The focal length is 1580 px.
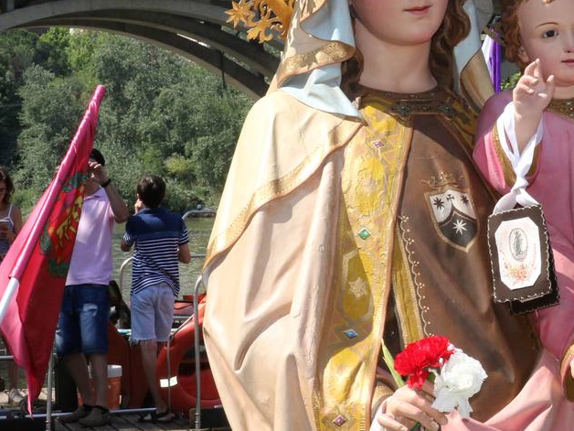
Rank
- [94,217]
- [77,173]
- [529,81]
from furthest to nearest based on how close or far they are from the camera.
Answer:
[94,217], [77,173], [529,81]

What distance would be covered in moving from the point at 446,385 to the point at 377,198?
102 cm

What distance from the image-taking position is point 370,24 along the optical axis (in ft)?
12.4

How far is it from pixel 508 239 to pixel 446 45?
2.45 feet

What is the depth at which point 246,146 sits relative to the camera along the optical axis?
3.71 meters

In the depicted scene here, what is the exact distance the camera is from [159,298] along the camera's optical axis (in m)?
9.72

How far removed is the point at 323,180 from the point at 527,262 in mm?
559

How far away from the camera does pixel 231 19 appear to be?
4023 millimetres

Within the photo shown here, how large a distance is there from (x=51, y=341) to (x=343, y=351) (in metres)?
3.99

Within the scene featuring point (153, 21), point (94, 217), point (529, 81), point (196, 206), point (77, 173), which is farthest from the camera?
point (196, 206)

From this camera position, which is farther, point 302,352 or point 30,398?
point 30,398

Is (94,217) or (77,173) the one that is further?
(94,217)

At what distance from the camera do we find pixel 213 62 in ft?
144

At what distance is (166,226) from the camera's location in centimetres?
984

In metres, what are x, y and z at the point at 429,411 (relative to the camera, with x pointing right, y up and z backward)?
(0.26, -0.35, -2.86)

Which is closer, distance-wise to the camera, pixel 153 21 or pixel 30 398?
pixel 30 398

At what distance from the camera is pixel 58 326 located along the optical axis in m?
9.57

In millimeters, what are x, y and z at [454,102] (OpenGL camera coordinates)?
(404, 273, -3806)

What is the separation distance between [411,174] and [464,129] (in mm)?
241

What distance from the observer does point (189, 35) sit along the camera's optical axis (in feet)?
137

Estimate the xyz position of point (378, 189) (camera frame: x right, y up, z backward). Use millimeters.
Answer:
(208, 58, -3572)

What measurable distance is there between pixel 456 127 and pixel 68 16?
3739 cm

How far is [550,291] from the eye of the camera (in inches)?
128
